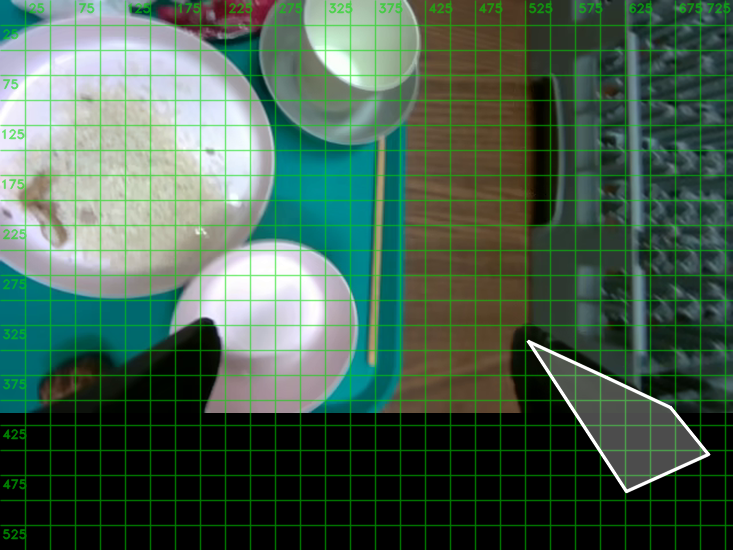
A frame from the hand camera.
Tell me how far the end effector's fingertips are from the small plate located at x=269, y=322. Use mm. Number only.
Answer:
199
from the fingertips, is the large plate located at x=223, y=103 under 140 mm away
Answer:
No
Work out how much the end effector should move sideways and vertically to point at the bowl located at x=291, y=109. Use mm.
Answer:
left 53; up 19
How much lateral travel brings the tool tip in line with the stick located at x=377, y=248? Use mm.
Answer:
right 8
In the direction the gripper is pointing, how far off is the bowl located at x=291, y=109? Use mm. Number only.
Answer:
193
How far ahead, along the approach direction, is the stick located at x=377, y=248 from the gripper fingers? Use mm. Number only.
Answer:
200
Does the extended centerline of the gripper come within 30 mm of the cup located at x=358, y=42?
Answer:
No
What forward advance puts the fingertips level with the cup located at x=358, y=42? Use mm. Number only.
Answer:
187
